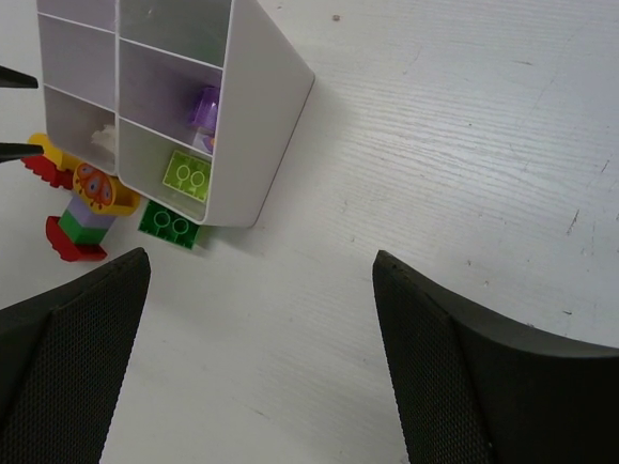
If the gripper moves left in the camera's view, relative to the green brick near 80,234 is it heading away from it or toward it?
Options: toward it | away from it
toward it
Suppose the green brick near 80,234 gets flicked horizontally so it leaves the picture as soon as possible. Does it go left or right?
Options: right | left
left
If this photo were printed as a transparency, would the red lego near 71,252 appear on the right or left when viewed face-down?
Options: left | right
right
To back away from the red lego near 71,252, should the gripper move toward the right or left side of the image?
Options: right | left
right
